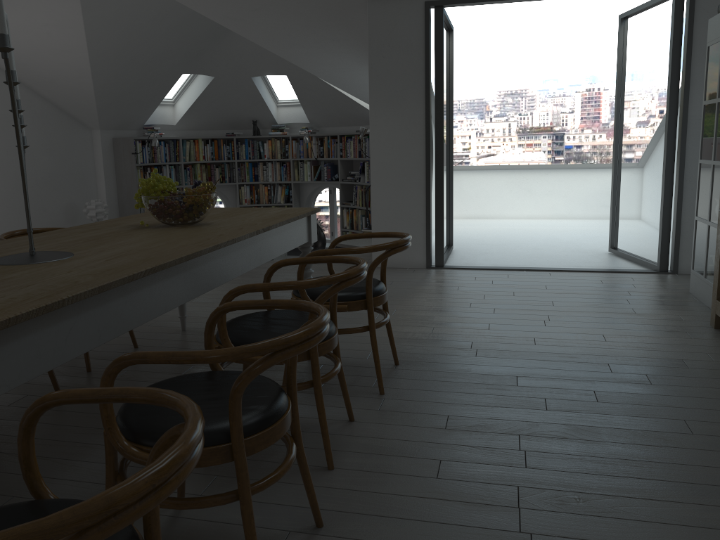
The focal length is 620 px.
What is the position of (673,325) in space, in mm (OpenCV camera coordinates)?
(1974, 469, 3920)

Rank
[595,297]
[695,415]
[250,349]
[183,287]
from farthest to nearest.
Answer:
[595,297], [695,415], [183,287], [250,349]

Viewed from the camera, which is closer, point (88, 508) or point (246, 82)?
point (88, 508)

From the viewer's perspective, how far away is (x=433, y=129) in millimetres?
8042

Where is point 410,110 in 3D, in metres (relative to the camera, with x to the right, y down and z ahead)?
(0.46, -1.29, 5.70)

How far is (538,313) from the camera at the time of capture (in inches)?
168

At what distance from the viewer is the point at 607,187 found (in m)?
9.11

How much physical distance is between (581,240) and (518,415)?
506cm

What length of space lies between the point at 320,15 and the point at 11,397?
14.2 feet

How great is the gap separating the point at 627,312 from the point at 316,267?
2915mm

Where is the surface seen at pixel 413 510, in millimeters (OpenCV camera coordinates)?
(174, 837, 2015)

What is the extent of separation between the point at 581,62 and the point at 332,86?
1412 centimetres

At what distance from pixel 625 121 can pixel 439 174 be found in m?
25.0

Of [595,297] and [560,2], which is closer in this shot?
[595,297]

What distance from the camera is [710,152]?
54.3ft

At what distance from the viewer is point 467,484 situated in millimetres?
2158

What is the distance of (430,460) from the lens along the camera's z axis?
2.33m

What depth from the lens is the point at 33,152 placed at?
7.89 m

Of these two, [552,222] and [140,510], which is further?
[552,222]

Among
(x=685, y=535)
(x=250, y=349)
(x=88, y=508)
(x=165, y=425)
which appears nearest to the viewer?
(x=88, y=508)

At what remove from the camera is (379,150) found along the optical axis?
19.1 ft

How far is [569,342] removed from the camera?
365 cm

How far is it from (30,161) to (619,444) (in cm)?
772
